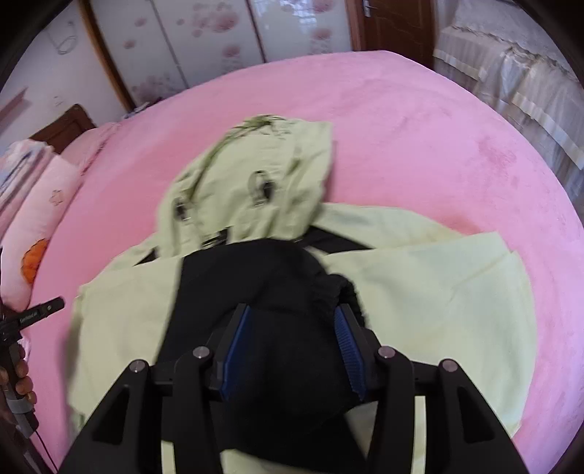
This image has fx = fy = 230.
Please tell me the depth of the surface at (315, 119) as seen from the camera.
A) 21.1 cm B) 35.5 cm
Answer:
B
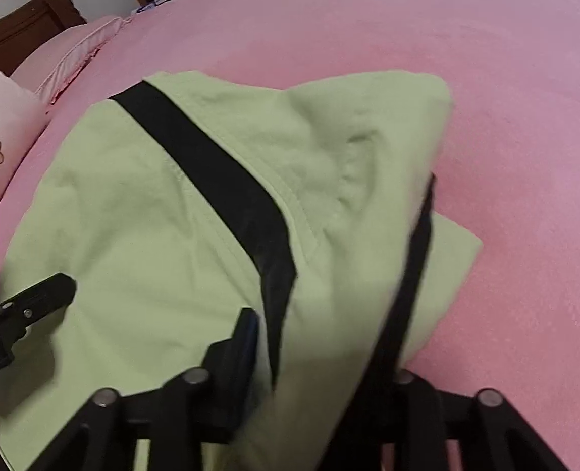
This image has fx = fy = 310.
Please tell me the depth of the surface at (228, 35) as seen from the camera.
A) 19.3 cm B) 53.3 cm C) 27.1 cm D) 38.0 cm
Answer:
D
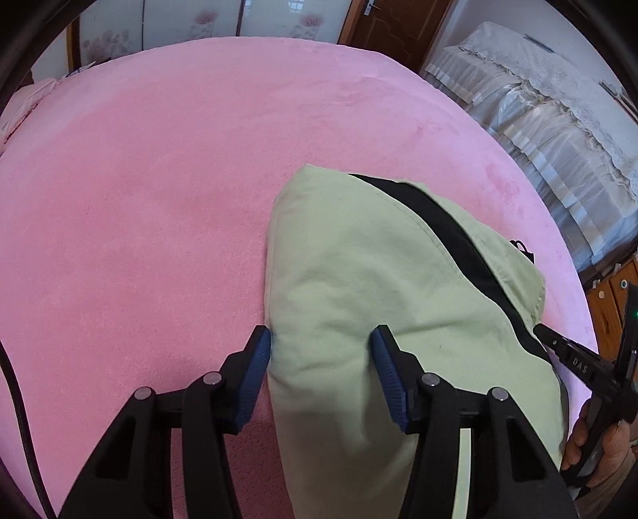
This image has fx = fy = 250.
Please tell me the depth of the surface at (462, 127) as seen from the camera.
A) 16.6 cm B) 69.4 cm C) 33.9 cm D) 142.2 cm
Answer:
C
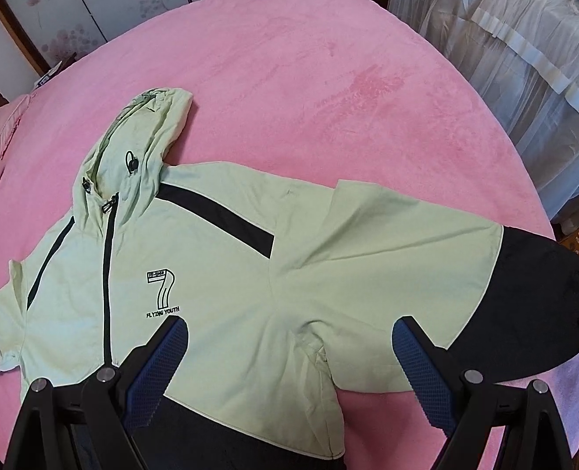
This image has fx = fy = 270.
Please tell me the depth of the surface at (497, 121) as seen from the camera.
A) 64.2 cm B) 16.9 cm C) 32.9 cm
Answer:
C
